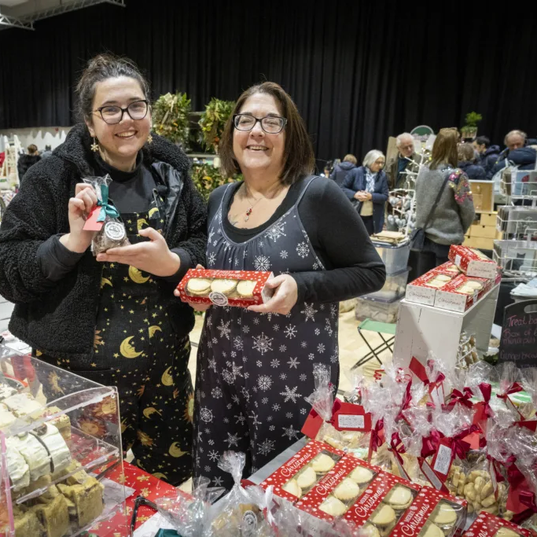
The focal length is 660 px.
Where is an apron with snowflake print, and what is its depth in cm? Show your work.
Position in the image: (258, 351)
Edge pixels: (229, 487), (304, 179)
Size in the image = √((304 - 229)² + (487 - 179)²) = 317 px
Real size ≈ 86.9 cm
Distance = focal length · real size / size in the image = 660 · 86.9 / 317 = 180.9 cm
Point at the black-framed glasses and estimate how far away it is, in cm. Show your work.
Position in the image: (119, 111)
Edge pixels: (100, 115), (148, 108)
Size in the image = √((148 - 100)² + (115 - 108)²) = 49 px
Real size ≈ 12.9 cm
Distance = focal length · real size / size in the image = 660 · 12.9 / 49 = 173.8 cm
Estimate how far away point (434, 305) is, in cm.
222.7
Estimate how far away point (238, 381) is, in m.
1.840
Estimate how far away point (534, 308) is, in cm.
204.5
